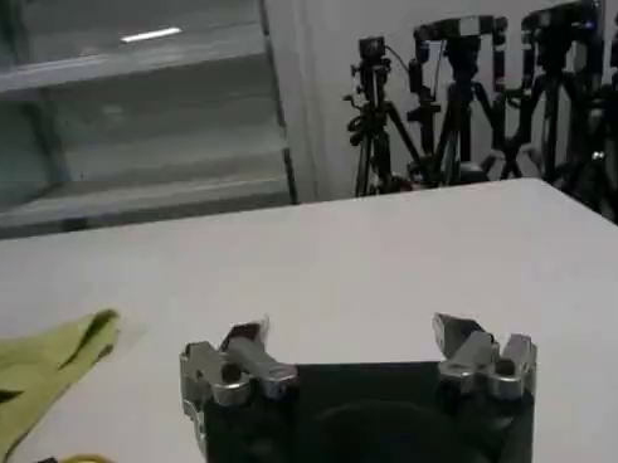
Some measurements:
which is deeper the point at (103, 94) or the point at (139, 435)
the point at (103, 94)
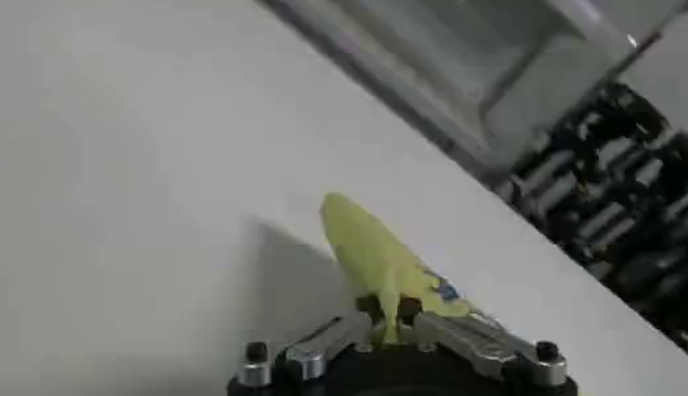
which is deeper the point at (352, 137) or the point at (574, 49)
the point at (574, 49)
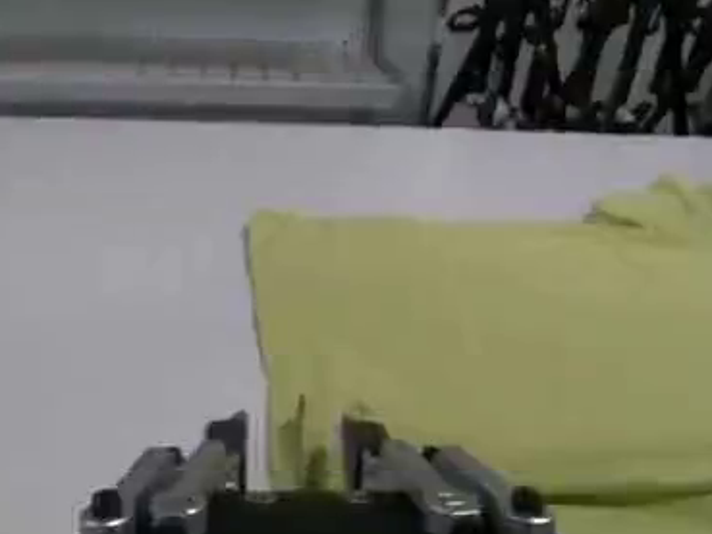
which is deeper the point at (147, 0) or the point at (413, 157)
the point at (147, 0)
